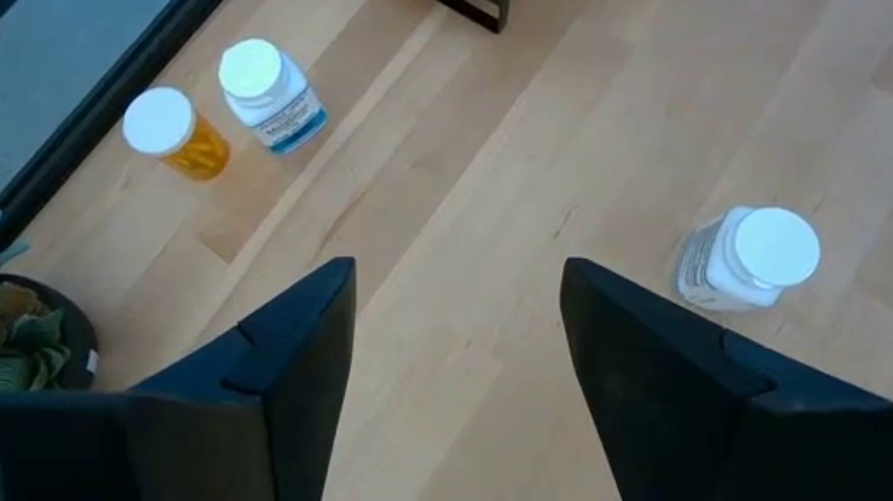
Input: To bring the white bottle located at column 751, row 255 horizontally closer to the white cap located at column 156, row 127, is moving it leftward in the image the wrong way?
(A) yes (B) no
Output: (B) no
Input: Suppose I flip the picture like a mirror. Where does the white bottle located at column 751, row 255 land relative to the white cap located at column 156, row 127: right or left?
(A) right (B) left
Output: (B) left
